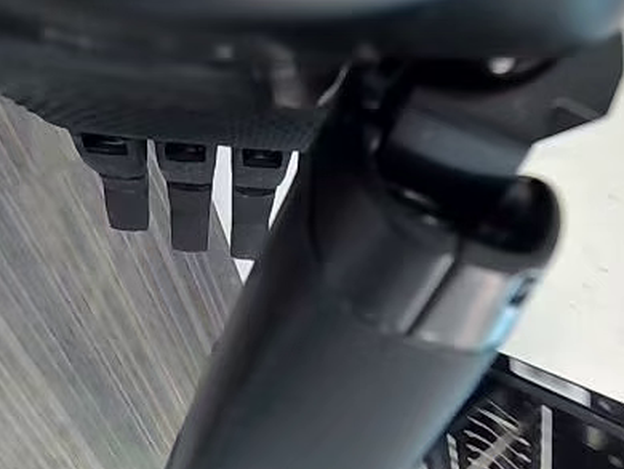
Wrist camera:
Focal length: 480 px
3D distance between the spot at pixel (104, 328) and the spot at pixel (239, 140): 77.4 centimetres.
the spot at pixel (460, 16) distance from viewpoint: 4.7 centimetres.
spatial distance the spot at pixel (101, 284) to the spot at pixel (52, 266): 8.0 centimetres.
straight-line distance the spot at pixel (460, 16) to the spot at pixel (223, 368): 5.6 centimetres.
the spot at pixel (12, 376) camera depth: 69.5 centimetres.
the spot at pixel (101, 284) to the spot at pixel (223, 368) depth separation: 66.9 centimetres.
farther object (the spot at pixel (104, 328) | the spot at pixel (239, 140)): The spot at pixel (104, 328).
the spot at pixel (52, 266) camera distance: 69.3 centimetres.
